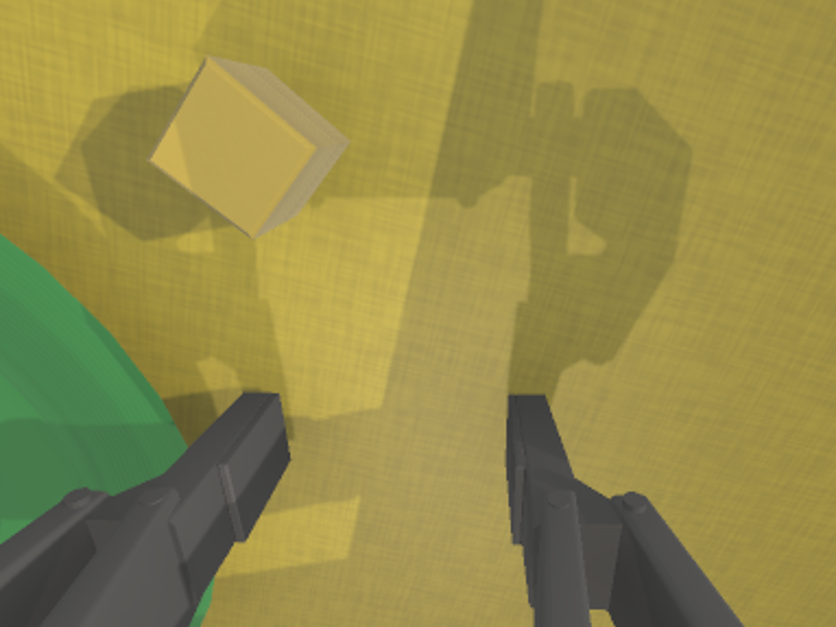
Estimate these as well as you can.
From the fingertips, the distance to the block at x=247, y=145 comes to 9 centimeters.
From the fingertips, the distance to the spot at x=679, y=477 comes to 9 centimeters.
